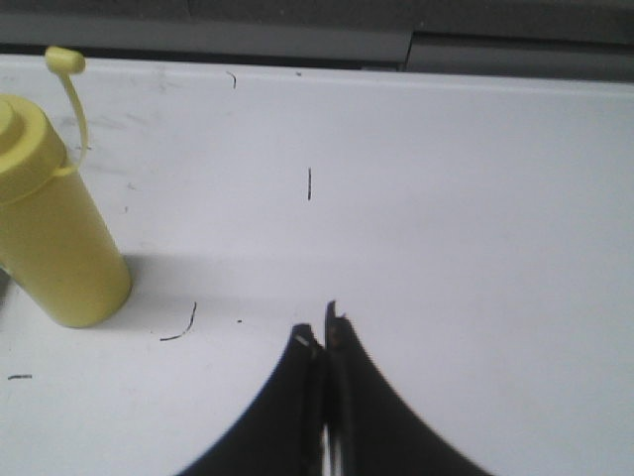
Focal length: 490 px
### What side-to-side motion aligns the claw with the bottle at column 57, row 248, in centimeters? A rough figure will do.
Left by 15cm.

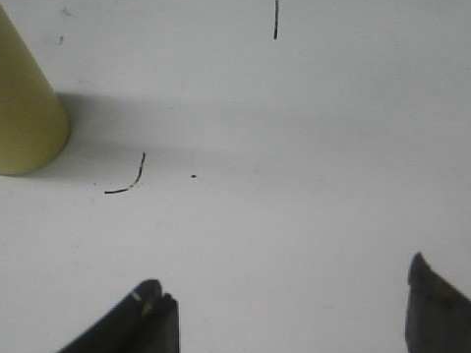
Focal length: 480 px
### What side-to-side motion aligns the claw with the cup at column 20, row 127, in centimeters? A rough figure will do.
Left by 15cm.

